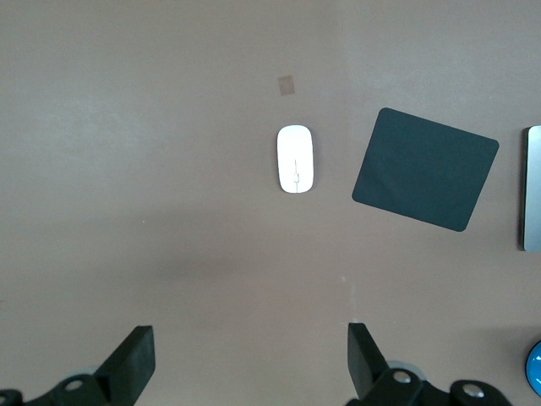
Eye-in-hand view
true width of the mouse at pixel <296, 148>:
6 centimeters
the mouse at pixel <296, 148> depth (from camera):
54 centimeters
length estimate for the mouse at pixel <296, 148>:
11 centimeters
